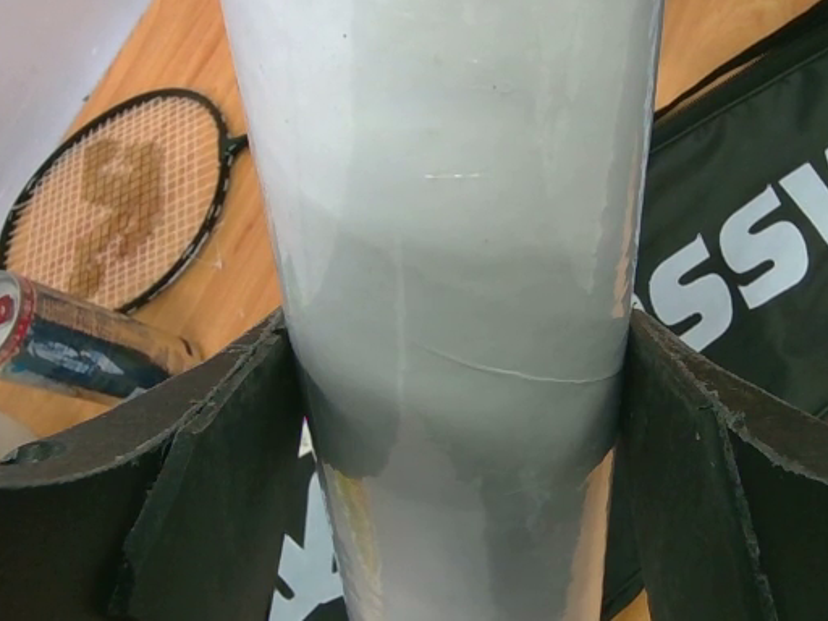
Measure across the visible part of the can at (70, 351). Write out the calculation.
Physical size ≈ 4.8 cm
Opposite edges: (56, 390), (88, 304)
Size in the image = √((88 − 56)² + (390 − 304)²) = 92 px
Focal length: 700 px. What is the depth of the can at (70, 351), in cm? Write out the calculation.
Depth = focal length × physical size / size in the image = 700 × 4.8 / 92 = 36.5 cm
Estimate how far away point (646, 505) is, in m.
0.12
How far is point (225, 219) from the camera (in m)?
0.50
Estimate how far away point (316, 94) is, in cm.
8.4
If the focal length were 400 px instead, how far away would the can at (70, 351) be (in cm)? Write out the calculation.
Depth = focal length × physical size / size in the image = 400 × 4.8 / 92 = 20.9 cm
